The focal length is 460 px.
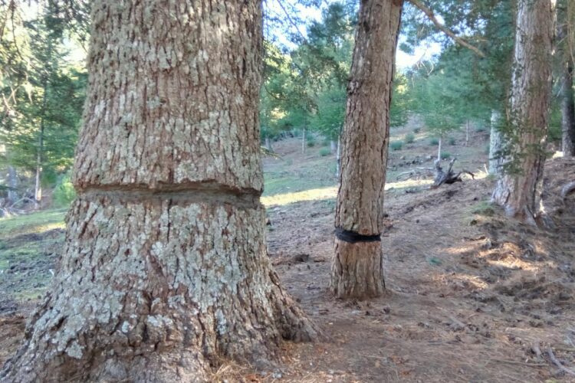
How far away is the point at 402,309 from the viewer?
4.18 meters

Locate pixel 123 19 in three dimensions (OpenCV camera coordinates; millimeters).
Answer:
(-845, -885, 2348)

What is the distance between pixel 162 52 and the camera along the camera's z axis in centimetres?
233

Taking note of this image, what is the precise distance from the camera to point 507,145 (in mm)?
7039

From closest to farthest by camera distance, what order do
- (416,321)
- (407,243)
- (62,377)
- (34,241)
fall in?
(62,377), (416,321), (407,243), (34,241)

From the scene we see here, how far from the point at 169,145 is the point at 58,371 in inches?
46.3

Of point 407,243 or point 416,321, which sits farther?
point 407,243

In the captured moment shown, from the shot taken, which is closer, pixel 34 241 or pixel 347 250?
pixel 347 250

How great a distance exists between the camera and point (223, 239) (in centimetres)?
242

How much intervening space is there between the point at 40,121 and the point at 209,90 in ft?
21.9

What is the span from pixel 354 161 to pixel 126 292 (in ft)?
9.05

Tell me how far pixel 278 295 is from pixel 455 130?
33624 mm

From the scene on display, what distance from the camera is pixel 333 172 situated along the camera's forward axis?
88.7 ft

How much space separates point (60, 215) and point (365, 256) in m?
16.3

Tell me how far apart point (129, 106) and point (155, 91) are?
15 cm

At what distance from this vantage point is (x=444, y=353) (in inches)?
117

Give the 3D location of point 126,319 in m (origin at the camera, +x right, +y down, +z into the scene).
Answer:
(-0.77, 0.61, 2.18)

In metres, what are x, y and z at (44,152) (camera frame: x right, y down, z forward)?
(-8.13, -1.32, 15.26)

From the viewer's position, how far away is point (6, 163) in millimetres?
17938

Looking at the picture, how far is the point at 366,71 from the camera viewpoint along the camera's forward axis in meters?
4.35

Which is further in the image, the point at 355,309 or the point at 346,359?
the point at 355,309

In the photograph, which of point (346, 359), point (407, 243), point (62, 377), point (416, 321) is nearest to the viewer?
point (62, 377)

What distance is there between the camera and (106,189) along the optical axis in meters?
2.31
